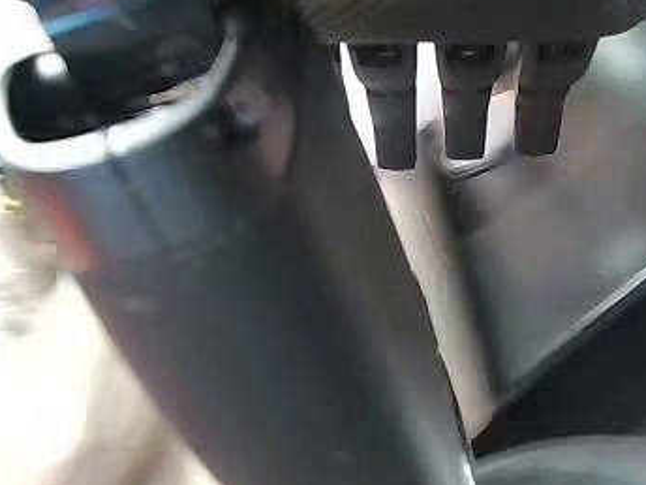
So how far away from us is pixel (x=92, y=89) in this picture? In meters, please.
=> Roughly 0.057 meters from the viewpoint.
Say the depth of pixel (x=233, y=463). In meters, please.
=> Roughly 0.074 meters.
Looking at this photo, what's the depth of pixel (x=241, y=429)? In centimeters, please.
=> Somewhere near 6.9 centimeters.
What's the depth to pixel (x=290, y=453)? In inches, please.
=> Looks like 2.9 inches.
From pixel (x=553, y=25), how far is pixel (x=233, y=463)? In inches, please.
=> Just about 2.7 inches.
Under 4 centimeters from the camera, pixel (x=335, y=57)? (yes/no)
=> no
